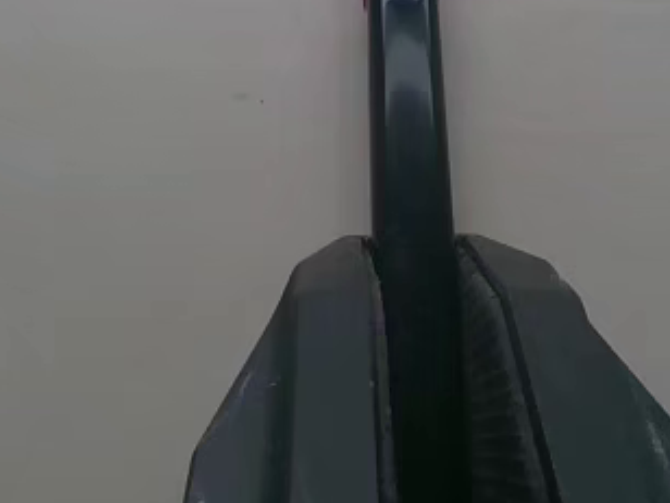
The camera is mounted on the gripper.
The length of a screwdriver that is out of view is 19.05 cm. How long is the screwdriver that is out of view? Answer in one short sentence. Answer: The screwdriver is 19.05 cm long.
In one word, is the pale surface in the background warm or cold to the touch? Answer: Unknown
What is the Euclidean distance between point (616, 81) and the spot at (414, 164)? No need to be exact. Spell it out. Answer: four centimetres
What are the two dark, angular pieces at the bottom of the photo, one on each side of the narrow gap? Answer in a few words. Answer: Gripper fingers
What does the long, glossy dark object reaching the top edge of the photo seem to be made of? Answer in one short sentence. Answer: It seems to be made of smooth, shiny plastic, though it could be coated metal.
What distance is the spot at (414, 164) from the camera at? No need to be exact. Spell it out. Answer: ten centimetres
